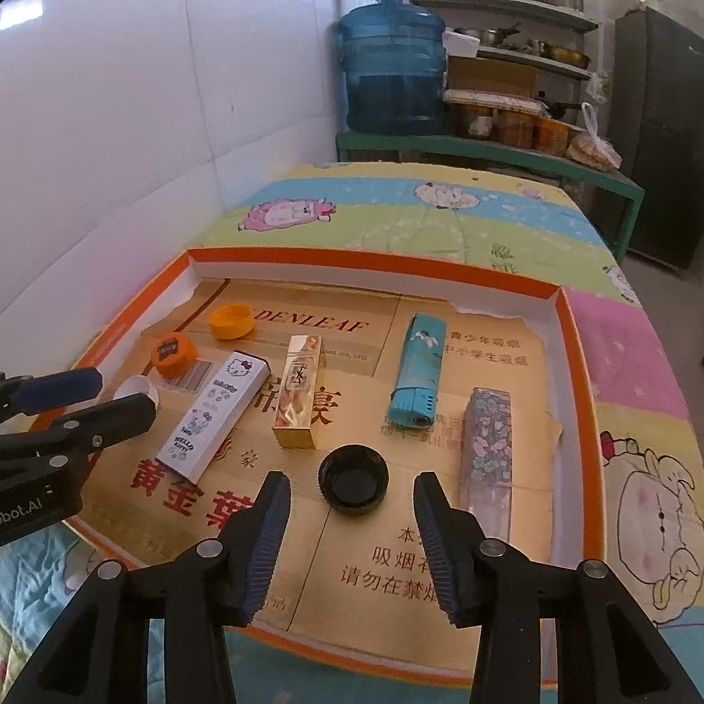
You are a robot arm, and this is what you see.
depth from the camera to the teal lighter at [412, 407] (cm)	16.4
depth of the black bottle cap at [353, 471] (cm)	15.2
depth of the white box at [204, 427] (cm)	16.5
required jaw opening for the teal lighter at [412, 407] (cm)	2.2
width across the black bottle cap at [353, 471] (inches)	1.2
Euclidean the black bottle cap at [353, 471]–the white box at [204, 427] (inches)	3.1
